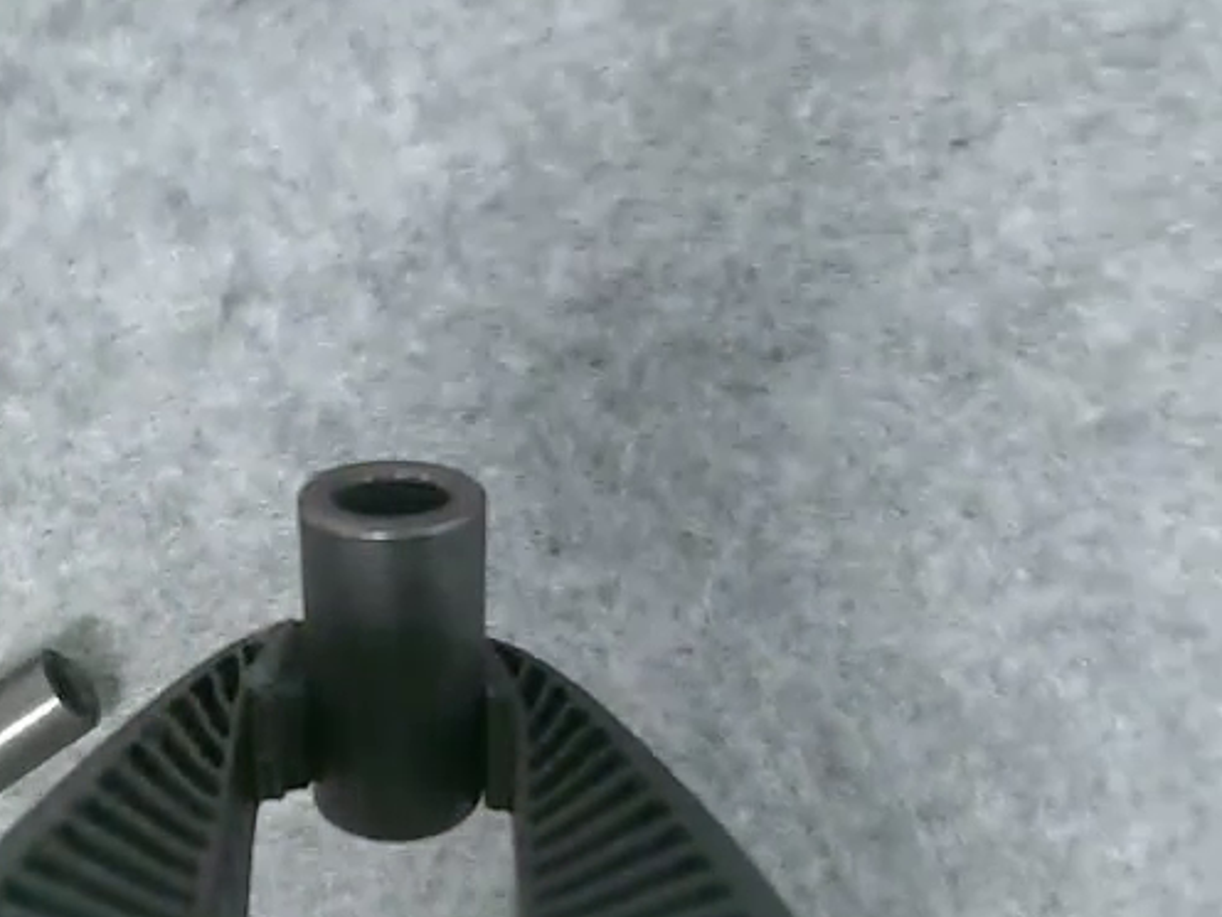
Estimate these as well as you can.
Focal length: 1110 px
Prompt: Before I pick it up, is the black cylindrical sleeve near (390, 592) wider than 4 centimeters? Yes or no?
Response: No

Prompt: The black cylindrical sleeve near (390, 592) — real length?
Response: I'd say 4.2 centimeters.

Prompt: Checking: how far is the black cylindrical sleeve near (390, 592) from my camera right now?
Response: 11.0 centimeters or so.

